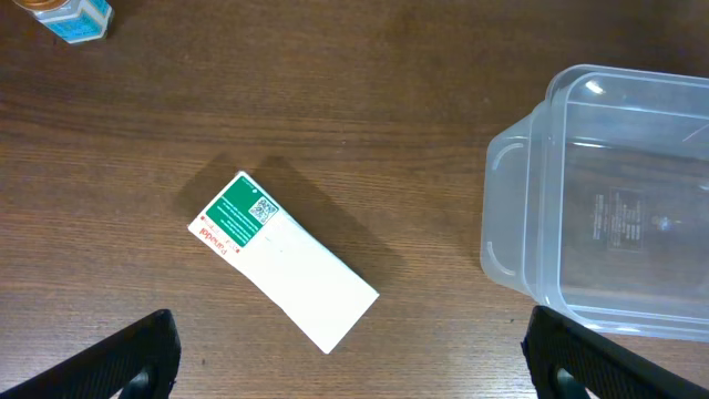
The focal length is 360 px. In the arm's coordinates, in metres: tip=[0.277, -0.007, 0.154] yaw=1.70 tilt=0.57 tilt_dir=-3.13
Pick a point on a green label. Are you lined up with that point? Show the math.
Green label: pixel (242, 211)
Where the gripper would land: (337, 275)
Offset right in the image ≈ -0.061 m
Offset up in the image ≈ 0.040 m
Image right, in the arm's axes = (cos(yaw), sin(yaw)) = (cos(1.70), sin(1.70)) = (-0.129, 0.992)
Image up, in the arm's axes = (-sin(yaw), cos(yaw)) = (-0.992, -0.129)
Move = offset right × image right + offset up × image up = -0.061 × (-0.129, 0.992) + 0.040 × (-0.992, -0.129) = (-0.032, -0.066) m
Goal = tip + move = (0.277, -0.007) + (-0.032, -0.066) = (0.245, -0.073) m
Length of the move = √((-0.032)² + (-0.066)²) = 0.073 m
Lined up (within 0.02 m)? 0.073 ≥ 0.02, so no
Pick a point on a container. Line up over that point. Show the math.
Container: pixel (596, 206)
Where the gripper would land: (337, 275)
Offset right in the image ≈ 0.202 m
Offset up in the image ≈ 0.050 m
Image right, in the arm's axes = (cos(yaw), sin(yaw)) = (cos(1.70), sin(1.70)) = (-0.129, 0.992)
Image up, in the arm's axes = (-sin(yaw), cos(yaw)) = (-0.992, -0.129)
Move = offset right × image right + offset up × image up = 0.202 × (-0.129, 0.992) + 0.050 × (-0.992, -0.129) = (-0.076, 0.194) m
Goal = tip + move = (0.277, -0.007) + (-0.076, 0.194) = (0.201, 0.187) m
Length of the move = √((-0.076)² + 0.194²) = 0.208 m
Lined up before moving (within 0.02 m)? 0.208 ≥ 0.02, so no
